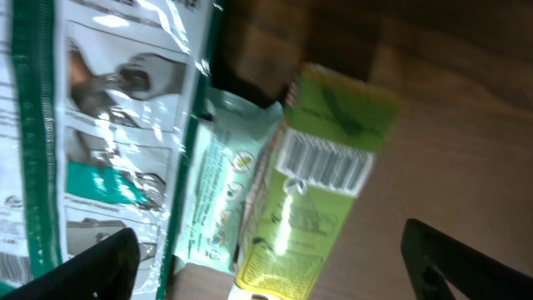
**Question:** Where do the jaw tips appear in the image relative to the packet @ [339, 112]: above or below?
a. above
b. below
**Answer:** b

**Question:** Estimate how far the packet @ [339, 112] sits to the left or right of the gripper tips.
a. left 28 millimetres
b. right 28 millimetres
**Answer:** b

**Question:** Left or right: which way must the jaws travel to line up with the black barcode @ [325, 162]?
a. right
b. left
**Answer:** a

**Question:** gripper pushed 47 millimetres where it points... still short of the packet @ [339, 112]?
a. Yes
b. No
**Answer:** b

